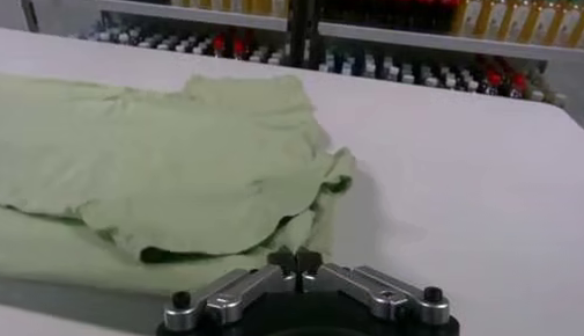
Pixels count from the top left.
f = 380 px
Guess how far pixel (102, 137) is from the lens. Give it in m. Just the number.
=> 0.419
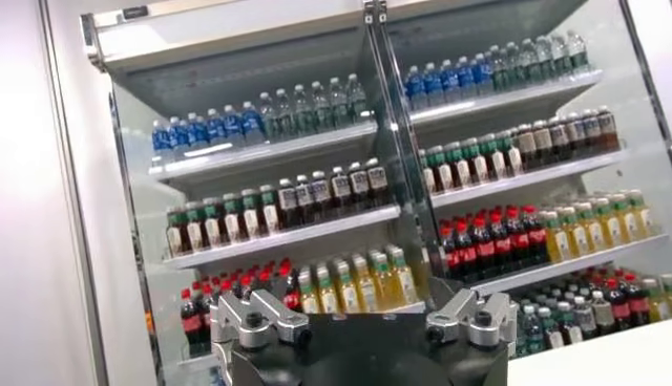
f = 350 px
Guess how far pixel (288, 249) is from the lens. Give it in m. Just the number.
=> 1.544
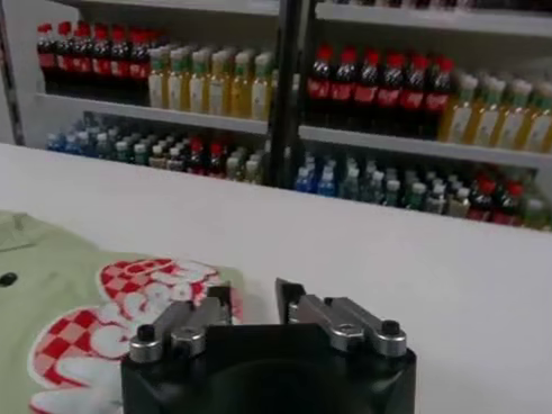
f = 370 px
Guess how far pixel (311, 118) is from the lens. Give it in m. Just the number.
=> 1.221
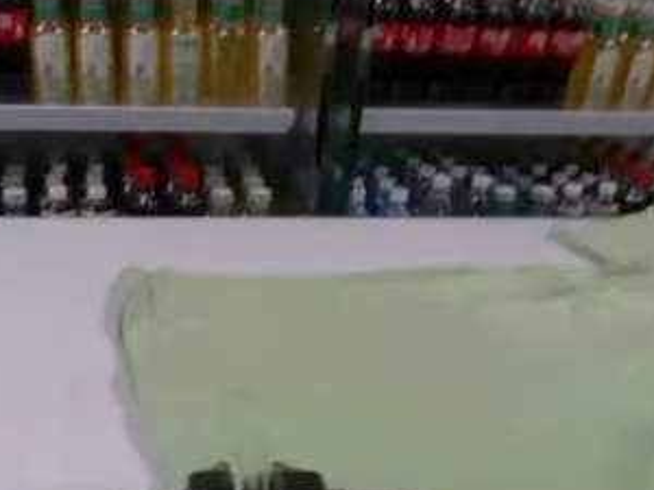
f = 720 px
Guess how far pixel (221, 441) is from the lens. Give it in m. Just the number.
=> 0.300
